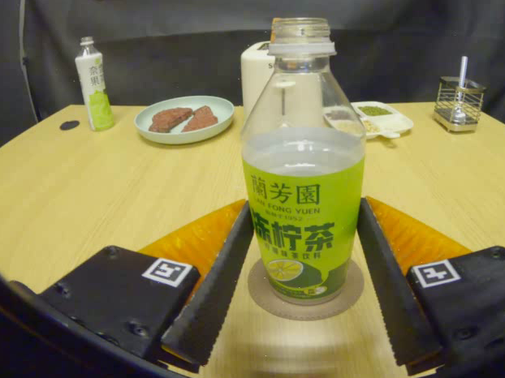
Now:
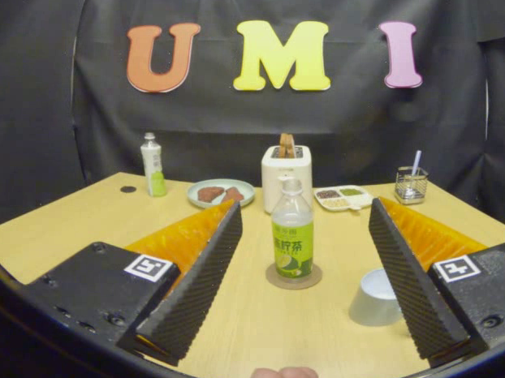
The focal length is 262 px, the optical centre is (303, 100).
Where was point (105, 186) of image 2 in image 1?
[44, 127]
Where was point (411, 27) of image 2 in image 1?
out of view
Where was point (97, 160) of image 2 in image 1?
[51, 96]
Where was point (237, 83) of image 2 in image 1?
out of view
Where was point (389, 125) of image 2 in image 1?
[412, 29]
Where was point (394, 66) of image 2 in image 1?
out of view
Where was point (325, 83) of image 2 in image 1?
out of view
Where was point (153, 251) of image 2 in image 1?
on the gripper
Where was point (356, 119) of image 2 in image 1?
[375, 17]
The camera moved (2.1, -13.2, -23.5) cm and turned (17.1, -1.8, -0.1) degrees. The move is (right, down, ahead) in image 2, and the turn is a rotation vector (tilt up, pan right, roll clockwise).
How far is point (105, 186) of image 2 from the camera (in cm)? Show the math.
In image 1: (44, 127)
Lens distortion: too large to triangulate
Depth by eye ≈ 62.3 cm
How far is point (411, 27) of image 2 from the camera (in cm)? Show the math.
In image 1: out of view, so can't triangulate
Depth by eye ≈ 96.1 cm
